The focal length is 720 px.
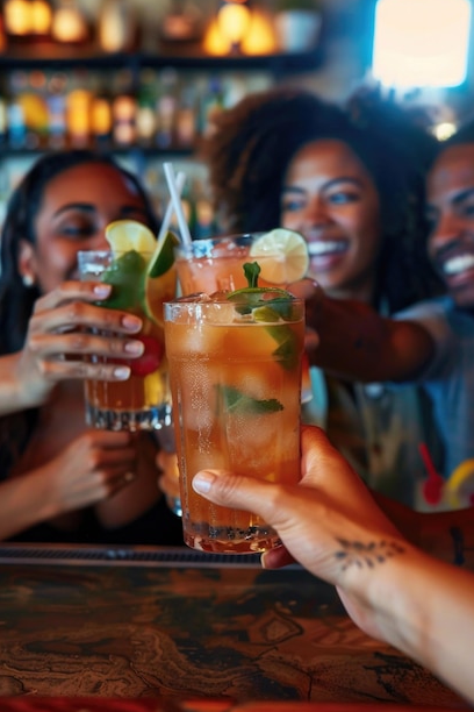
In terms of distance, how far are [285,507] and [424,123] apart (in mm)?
2194

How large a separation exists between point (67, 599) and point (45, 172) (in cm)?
134

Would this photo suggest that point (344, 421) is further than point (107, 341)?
Yes

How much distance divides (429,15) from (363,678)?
4009 millimetres

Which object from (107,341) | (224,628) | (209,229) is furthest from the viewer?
(209,229)

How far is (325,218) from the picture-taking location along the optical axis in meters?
2.33

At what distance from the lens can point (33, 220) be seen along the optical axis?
2.02 m

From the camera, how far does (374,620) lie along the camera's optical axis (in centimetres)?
67

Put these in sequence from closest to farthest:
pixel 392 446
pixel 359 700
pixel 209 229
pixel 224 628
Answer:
pixel 359 700, pixel 224 628, pixel 392 446, pixel 209 229

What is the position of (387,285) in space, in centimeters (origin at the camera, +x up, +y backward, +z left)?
(24, -244, -51)

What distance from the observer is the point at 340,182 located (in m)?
2.33

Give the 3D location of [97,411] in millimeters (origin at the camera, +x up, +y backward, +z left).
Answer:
(-104, -1367, 265)

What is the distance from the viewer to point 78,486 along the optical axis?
1598 millimetres

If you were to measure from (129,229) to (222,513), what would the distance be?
1.89 ft

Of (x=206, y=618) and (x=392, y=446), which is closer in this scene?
(x=206, y=618)

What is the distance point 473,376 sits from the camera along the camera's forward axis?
2170 mm

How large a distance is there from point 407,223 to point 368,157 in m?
0.26

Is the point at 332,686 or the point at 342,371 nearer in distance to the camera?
the point at 332,686

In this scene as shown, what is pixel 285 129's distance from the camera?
245cm

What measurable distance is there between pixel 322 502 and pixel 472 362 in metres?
1.62

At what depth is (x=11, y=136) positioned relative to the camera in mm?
4173

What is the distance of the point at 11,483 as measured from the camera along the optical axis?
1.69 metres

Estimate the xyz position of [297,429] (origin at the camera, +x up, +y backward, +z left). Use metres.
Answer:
(-0.09, -0.88, -0.07)
